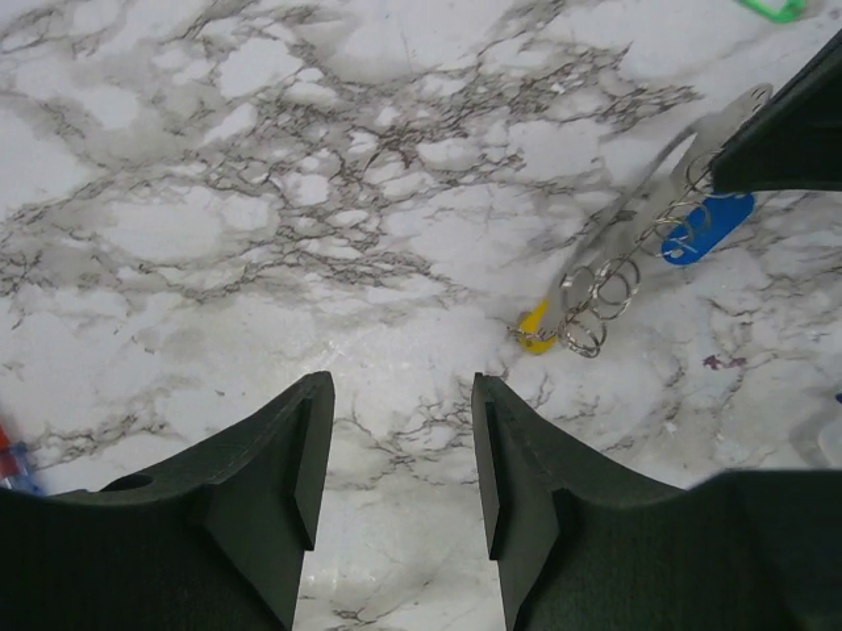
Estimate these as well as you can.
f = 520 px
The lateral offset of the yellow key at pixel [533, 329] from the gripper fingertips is 7.2 centimeters right.
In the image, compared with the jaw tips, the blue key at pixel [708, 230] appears higher.
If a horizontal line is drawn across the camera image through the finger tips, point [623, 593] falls below it.
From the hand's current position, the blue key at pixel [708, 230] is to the right.
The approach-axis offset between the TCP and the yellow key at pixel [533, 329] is 11.5 centimeters.
